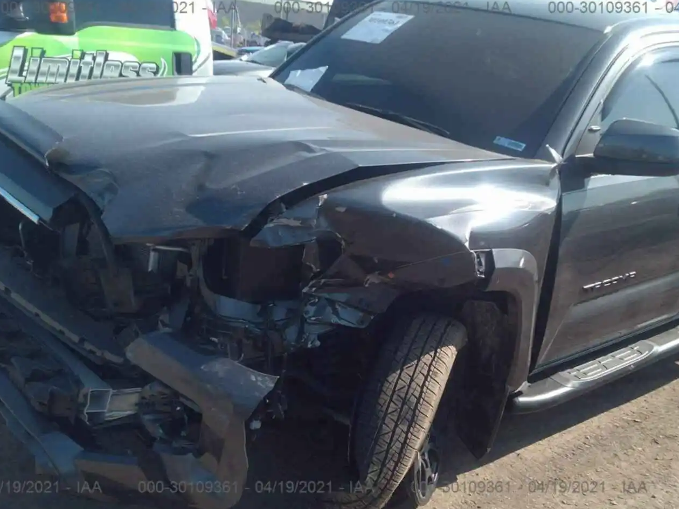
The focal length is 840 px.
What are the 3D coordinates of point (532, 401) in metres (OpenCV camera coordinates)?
(0.74, 0.57, 3.16)

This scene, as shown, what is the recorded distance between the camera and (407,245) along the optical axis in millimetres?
2501

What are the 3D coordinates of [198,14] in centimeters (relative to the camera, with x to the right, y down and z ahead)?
(-103, -175, 629)

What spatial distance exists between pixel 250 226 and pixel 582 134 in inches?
59.1

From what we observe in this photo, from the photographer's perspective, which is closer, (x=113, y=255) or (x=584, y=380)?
(x=113, y=255)

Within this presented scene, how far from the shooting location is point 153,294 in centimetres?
268

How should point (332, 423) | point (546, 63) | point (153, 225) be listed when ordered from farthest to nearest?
point (546, 63), point (332, 423), point (153, 225)

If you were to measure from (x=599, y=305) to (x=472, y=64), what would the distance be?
3.81 feet

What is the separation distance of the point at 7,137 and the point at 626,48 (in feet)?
7.95

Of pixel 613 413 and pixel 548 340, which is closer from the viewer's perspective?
pixel 548 340

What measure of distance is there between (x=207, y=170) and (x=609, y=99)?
1.73m

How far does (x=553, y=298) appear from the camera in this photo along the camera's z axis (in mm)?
3121

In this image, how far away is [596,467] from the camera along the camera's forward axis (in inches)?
144

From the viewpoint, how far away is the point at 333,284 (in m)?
2.53

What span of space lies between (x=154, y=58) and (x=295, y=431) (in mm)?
3637

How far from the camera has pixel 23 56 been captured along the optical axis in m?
5.39

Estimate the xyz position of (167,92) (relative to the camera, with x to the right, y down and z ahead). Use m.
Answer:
(-0.71, -0.68, 3.60)

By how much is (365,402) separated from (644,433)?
1966mm

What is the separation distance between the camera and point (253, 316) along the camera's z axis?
99.7 inches

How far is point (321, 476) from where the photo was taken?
3.29 metres

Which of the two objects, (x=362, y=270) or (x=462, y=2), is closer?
(x=362, y=270)

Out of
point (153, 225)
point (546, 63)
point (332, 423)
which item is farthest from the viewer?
point (546, 63)

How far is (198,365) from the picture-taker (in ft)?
7.71
